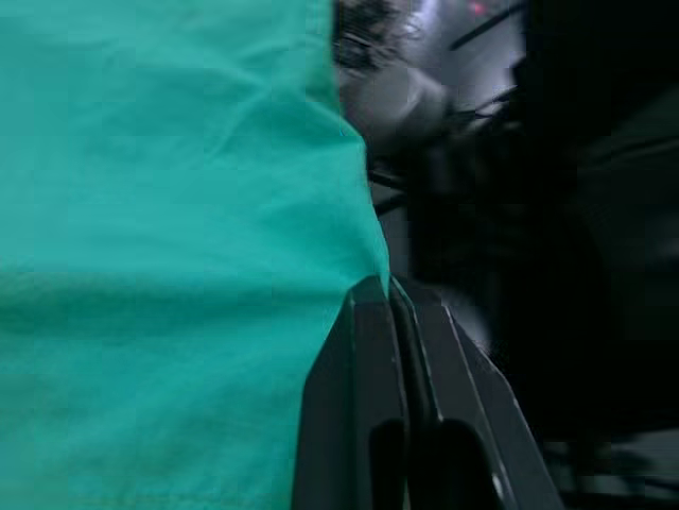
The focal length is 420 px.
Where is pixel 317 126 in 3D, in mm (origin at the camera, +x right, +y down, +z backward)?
(-7, -42, -138)

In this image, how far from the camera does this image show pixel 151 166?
0.121m

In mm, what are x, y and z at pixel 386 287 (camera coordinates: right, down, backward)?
(10, 7, -86)

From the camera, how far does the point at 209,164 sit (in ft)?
0.411

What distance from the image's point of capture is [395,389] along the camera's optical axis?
61 mm

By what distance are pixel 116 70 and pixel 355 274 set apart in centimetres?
10.2

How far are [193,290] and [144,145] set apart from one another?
0.056 m

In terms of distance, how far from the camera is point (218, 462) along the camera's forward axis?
82 mm

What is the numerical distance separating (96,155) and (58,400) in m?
0.070

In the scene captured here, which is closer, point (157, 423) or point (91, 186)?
point (157, 423)

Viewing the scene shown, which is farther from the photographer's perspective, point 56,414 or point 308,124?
point 308,124

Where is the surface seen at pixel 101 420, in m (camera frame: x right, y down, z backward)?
(-0.047, 0.032, -0.081)

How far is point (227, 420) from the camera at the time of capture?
0.279 ft

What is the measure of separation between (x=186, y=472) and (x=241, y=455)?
0.035 ft

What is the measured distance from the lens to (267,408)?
88mm

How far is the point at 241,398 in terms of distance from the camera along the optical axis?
0.286 ft

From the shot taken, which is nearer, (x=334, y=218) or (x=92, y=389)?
(x=92, y=389)

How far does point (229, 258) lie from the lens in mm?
105

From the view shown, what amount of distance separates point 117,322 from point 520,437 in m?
0.081

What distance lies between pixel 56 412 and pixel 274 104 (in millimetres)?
103

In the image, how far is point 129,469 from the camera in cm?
7.8
